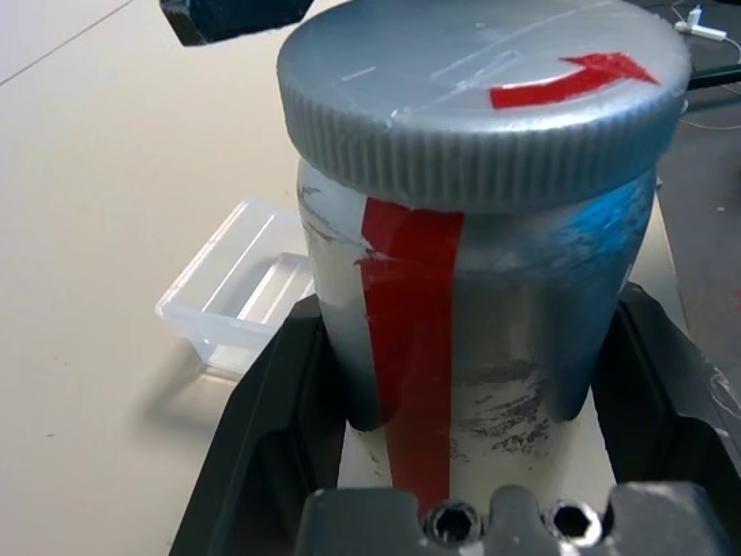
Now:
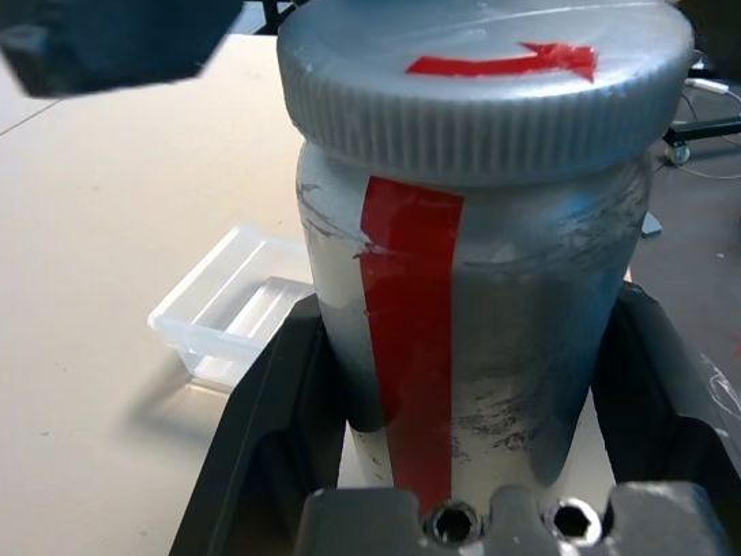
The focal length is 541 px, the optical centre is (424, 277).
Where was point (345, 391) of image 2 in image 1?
on the gripper
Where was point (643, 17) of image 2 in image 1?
moved
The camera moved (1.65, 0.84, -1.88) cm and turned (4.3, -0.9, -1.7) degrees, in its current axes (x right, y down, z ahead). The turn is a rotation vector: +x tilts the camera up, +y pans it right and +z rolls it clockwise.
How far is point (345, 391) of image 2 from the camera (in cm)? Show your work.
Match in image 1: it moves with the camera, so can't triangulate
Depth by eye ≈ 10.8 cm
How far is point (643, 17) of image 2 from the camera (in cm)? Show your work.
Match in image 1: it moved, so can't triangulate
Depth by eye ≈ 7.4 cm
